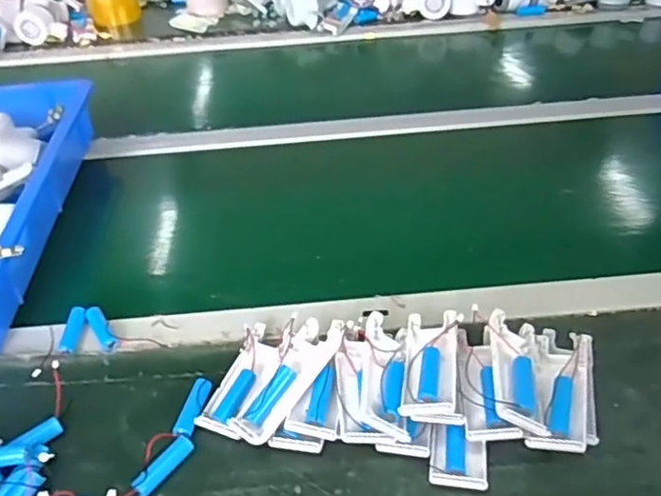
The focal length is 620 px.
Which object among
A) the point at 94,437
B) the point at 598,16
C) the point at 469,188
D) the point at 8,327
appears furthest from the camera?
the point at 598,16

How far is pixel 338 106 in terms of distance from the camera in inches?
45.44

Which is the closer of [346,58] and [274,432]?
[274,432]

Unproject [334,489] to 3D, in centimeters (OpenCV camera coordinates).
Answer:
(0.3, 17.2, 44.4)

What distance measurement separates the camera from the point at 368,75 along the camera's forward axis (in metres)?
1.138

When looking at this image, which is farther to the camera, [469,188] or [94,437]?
[469,188]

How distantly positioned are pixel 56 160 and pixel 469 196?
1.585ft

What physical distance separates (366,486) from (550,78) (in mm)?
936

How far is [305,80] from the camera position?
112.0 centimetres

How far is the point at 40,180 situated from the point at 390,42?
2.284 ft

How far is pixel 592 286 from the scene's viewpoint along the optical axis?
581 millimetres

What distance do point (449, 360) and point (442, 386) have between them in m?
0.030

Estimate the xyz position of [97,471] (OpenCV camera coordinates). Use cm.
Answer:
(-17.1, 16.4, 45.7)

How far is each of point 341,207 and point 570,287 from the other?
30.6 cm

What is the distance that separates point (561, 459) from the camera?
0.449 m

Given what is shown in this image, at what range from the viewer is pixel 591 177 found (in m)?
0.781

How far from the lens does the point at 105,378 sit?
526 mm

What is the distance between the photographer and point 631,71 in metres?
1.126

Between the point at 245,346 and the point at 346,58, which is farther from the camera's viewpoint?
the point at 346,58

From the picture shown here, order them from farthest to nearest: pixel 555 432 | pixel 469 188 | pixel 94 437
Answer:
pixel 469 188 → pixel 94 437 → pixel 555 432

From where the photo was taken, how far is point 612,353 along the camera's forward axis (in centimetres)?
51.2

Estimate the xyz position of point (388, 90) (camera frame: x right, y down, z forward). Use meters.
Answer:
(0.107, -0.292, 1.160)

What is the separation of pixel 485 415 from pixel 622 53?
0.908 meters
